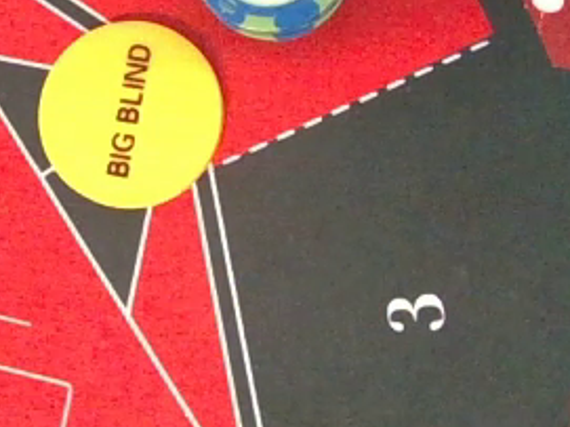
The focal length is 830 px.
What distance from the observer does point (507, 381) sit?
20.8 centimetres

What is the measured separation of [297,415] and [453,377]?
39 mm

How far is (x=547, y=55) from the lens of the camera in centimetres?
20.5

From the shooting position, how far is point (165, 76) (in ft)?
0.680

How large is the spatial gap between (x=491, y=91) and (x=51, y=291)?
0.123 m

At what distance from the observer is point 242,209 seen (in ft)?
0.691

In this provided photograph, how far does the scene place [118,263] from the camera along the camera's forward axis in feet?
0.699

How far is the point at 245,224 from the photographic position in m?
0.211

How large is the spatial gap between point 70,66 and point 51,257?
0.165 ft

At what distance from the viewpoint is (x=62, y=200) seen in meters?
0.214

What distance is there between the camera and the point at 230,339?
0.695 feet

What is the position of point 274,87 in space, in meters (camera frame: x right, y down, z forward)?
(-0.003, -0.032, 0.209)

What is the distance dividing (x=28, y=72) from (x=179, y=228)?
0.191 ft

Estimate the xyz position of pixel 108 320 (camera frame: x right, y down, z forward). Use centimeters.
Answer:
(-4.6, 2.7, 21.4)

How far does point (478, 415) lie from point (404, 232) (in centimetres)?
4.7

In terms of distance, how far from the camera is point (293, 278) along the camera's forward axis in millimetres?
210

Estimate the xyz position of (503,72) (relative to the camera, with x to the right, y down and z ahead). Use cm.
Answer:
(5.4, -3.5, 20.6)

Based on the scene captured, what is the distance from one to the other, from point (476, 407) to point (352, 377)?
3.0 centimetres
